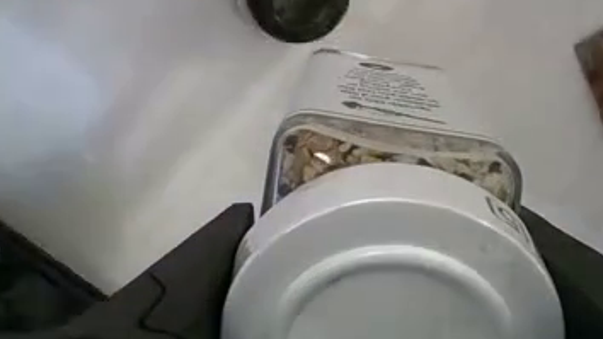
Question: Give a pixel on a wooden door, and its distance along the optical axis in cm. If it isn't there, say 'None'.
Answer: None

